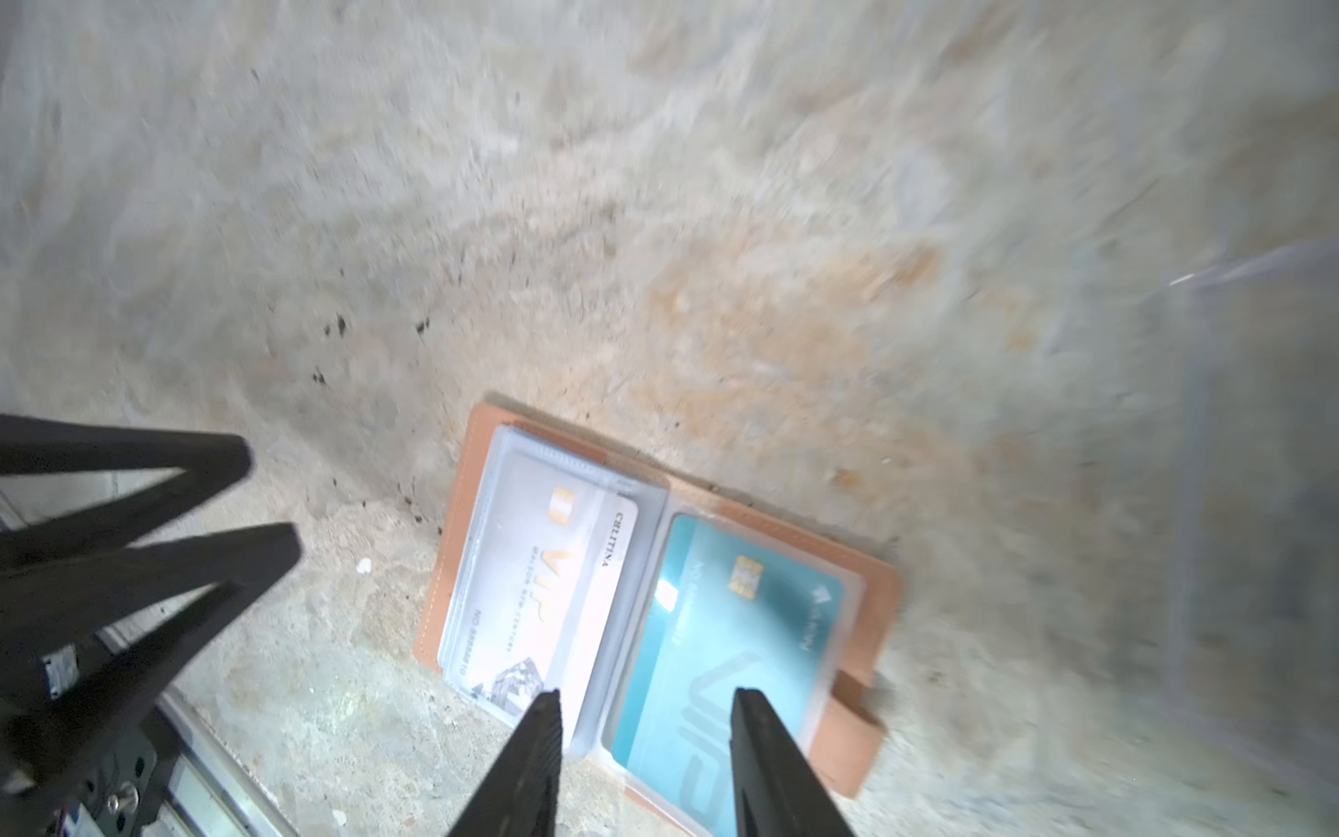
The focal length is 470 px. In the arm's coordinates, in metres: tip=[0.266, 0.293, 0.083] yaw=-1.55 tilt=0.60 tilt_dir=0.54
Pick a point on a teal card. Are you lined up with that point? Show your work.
Teal card: pixel (724, 638)
Spot straight below the gripper: (714, 618)
Error right in the picture ≈ 0.003 m
Error up in the picture ≈ -0.005 m
Picture right, in the arm's axes = (cos(yaw), sin(yaw)) = (cos(-1.55), sin(-1.55)) = (0.021, -1.000)
Picture up, in the arm's axes = (-sin(yaw), cos(yaw)) = (1.000, 0.021)
Move = error right * picture right + error up * picture up = 0.003 * (0.021, -1.000) + (-0.005) * (1.000, 0.021) = (-0.005, -0.003) m
Goal = tip + move = (0.266, 0.293) + (-0.005, -0.003) = (0.261, 0.290) m
Distance to move = sqrt((-0.005)^2 + (-0.003)^2) = 0.006 m
Lined up (within 0.02 m)? 0.006 < 0.02, so yes
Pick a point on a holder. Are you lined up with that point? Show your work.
Holder: pixel (877, 608)
Spot straight below the gripper: (714, 618)
Error right in the picture ≈ 0.050 m
Error up in the picture ≈ 0.006 m
Picture right, in the arm's axes = (cos(yaw), sin(yaw)) = (cos(-1.55), sin(-1.55)) = (0.021, -1.000)
Picture up, in the arm's axes = (-sin(yaw), cos(yaw)) = (1.000, 0.021)
Move = error right * picture right + error up * picture up = 0.050 * (0.021, -1.000) + 0.006 * (1.000, 0.021) = (0.007, -0.050) m
Goal = tip + move = (0.266, 0.293) + (0.007, -0.050) = (0.273, 0.243) m
Distance to move = sqrt(0.007^2 + (-0.050)^2) = 0.050 m
Lined up (within 0.02 m)? 0.050 >= 0.02, so no
